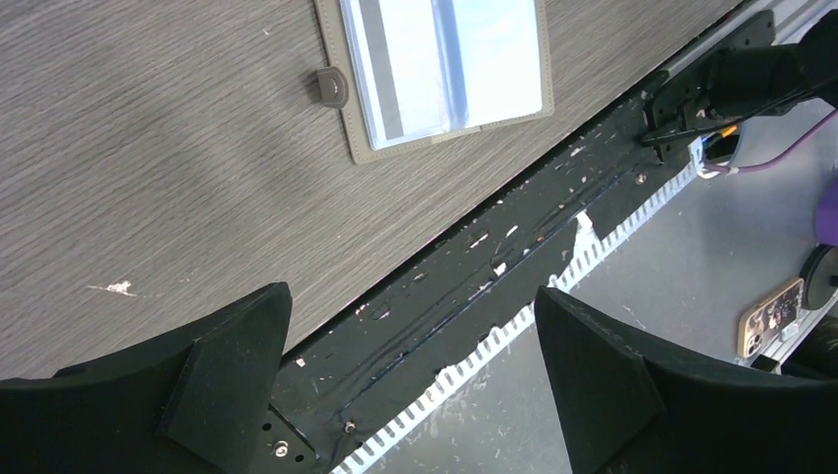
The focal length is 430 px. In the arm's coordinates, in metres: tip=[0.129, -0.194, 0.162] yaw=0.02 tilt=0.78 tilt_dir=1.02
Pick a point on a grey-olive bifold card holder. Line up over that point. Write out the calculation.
Grey-olive bifold card holder: pixel (435, 76)
Where the gripper would land: (305, 218)
Gap right in the picture ~ 0.085 m
Gap up in the picture ~ 0.089 m
Picture right, in the arm's axes = (cos(yaw), sin(yaw)) = (cos(0.02), sin(0.02)) = (1.000, 0.020)
Picture up, in the arm's axes = (-sin(yaw), cos(yaw)) = (-0.020, 1.000)
Move = gap right * picture right + gap up * picture up = 0.085 * (1.000, 0.020) + 0.089 * (-0.020, 1.000) = (0.083, 0.091) m
Goal = tip + move = (0.129, -0.194) + (0.083, 0.091) = (0.212, -0.103) m
Length of the move = sqrt(0.083**2 + 0.091**2) = 0.123 m
Lined up already (within 0.02 m)? 0.123 >= 0.02, so no
